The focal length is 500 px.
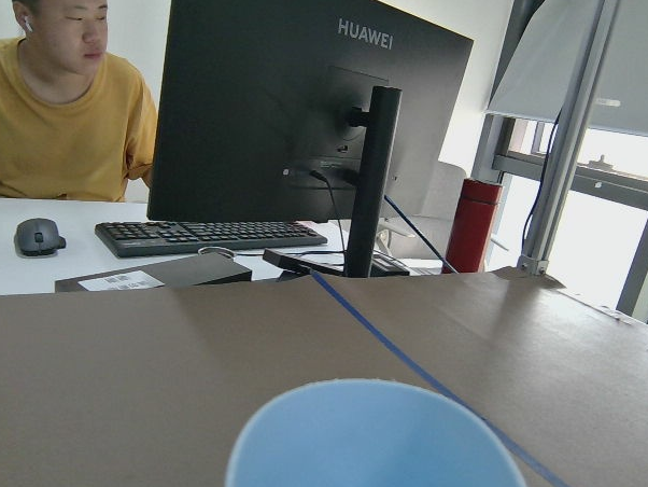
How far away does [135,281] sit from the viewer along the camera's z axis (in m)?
0.57

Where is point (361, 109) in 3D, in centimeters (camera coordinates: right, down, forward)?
(5.2, -18.8, 69.5)

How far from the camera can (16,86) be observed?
97.6 centimetres

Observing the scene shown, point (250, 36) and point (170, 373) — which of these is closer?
point (170, 373)

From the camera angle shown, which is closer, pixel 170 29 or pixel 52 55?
pixel 170 29

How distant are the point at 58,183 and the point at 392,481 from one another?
1093 mm

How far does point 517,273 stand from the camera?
2.509 feet

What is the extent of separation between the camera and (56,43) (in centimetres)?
91.6

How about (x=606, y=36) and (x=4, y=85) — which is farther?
(x=4, y=85)

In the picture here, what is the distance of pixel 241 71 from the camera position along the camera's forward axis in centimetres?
57.2

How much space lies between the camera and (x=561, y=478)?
332mm

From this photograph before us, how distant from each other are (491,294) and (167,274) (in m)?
0.42

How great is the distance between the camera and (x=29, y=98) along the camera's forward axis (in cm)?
98.9

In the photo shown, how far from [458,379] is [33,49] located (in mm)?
977

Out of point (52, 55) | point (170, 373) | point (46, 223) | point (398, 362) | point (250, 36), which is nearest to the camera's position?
point (170, 373)

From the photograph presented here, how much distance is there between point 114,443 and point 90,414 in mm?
32

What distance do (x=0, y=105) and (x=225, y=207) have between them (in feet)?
2.20

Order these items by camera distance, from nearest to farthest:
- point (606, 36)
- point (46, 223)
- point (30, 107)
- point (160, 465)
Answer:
1. point (160, 465)
2. point (606, 36)
3. point (46, 223)
4. point (30, 107)

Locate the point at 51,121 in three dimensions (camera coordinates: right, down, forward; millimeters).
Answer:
(-568, -255, 1022)

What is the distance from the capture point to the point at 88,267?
73.9cm

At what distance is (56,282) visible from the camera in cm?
54.0

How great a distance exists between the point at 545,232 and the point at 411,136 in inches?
9.90

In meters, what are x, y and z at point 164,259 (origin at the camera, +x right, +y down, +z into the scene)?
(-0.265, 0.026, 0.821)
